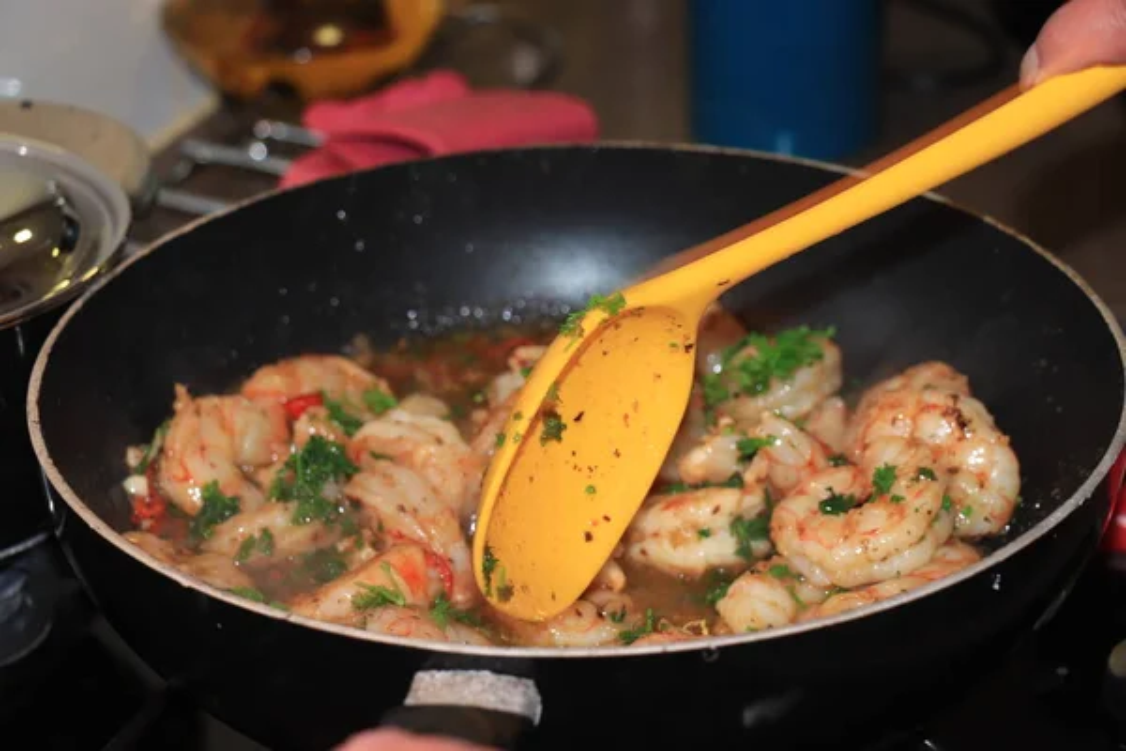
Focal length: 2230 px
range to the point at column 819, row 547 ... 0.589 m
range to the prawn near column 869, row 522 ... 0.587 m
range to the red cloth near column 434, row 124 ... 0.745 m
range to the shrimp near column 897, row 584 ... 0.566 m
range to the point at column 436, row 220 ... 0.704 m
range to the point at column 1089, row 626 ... 0.591 m
